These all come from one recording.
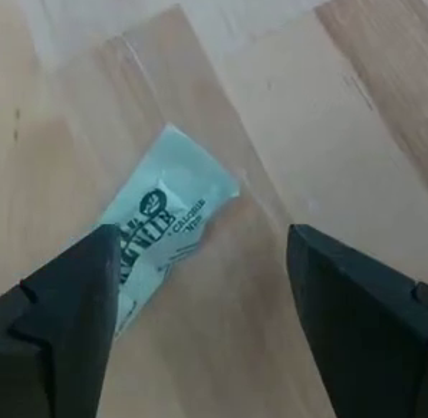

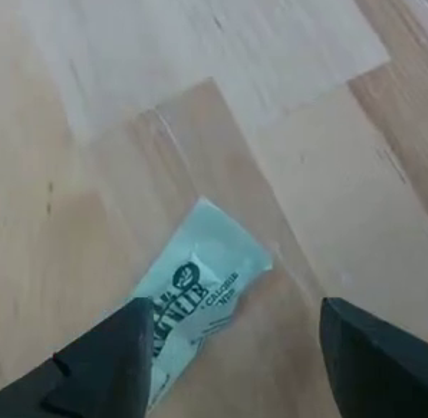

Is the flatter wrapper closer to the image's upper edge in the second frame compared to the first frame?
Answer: no
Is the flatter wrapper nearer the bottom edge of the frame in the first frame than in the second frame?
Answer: no
